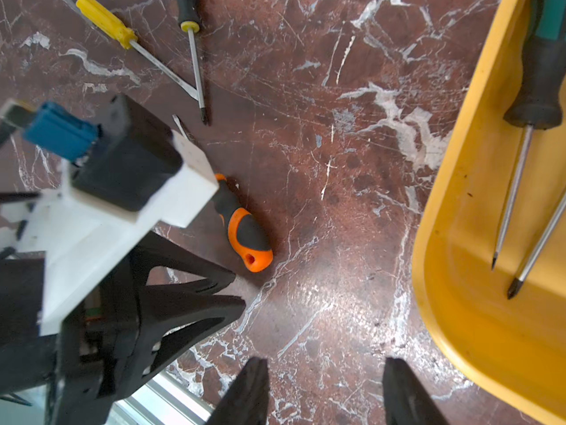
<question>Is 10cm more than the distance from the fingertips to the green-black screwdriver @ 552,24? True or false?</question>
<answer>false</answer>
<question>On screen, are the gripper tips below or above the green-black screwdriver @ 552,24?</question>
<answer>below</answer>
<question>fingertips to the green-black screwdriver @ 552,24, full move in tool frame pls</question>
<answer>right: 10.9cm, up: 9.4cm, forward: 10.3cm</answer>
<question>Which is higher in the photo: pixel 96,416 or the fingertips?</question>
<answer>the fingertips</answer>
